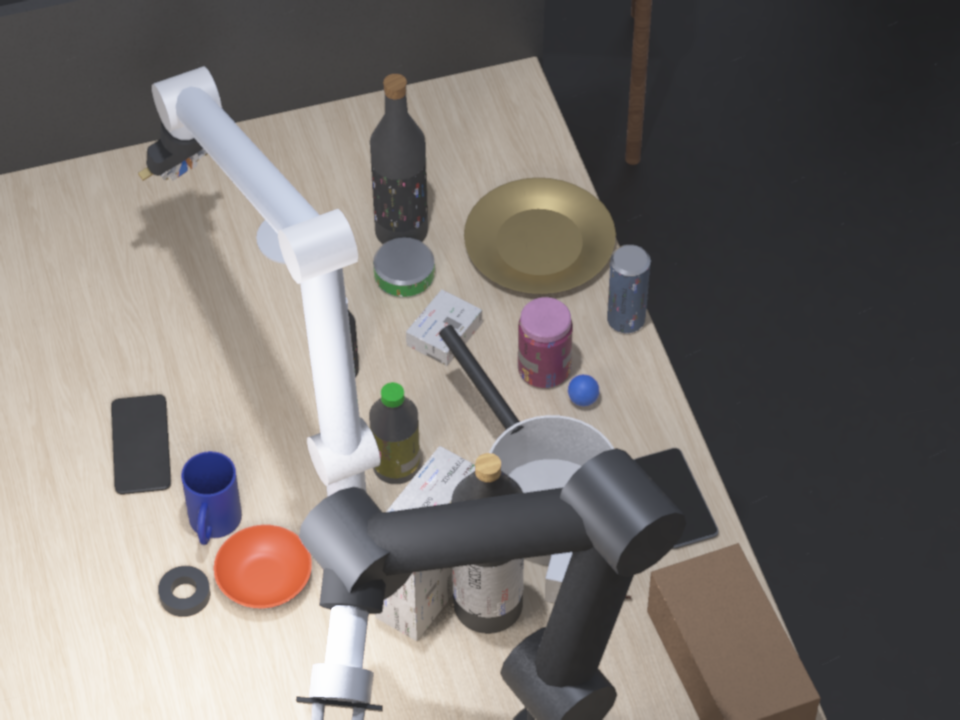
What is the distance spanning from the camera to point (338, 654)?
8.888 feet

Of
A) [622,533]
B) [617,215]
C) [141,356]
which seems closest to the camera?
[622,533]

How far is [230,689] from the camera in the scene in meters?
3.013

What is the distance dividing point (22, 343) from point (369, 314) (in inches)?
18.71

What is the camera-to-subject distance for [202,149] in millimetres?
3253

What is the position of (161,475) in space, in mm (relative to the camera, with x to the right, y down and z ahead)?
(-416, 151, 3196)

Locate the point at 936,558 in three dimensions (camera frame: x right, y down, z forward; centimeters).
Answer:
(75.3, 32.7, 403.0)

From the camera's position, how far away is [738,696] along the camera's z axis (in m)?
2.897

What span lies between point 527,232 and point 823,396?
0.973m

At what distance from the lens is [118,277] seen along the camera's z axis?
134.16 inches

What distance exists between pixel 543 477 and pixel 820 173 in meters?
1.534

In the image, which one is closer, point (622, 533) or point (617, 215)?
point (622, 533)

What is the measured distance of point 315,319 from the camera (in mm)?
2772

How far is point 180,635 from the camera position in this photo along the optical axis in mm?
3060

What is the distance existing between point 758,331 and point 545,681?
165.2cm

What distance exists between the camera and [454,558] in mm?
2676

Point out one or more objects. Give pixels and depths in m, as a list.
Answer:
- mug [211, 495]: 3.070 m
- bowl [262, 566]: 3.116 m

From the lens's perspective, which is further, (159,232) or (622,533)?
(159,232)
